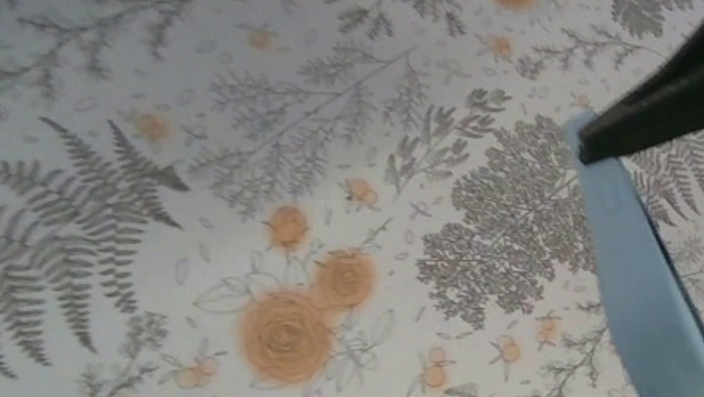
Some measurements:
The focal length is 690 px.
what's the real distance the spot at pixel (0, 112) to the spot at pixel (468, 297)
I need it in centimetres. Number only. 23.9
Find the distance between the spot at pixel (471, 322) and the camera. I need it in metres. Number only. 0.366
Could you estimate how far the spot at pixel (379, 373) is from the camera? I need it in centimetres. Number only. 34.3
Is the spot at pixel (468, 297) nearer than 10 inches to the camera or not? No.
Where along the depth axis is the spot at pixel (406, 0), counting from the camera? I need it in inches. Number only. 17.0
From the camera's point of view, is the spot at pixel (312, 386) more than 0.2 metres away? Yes.
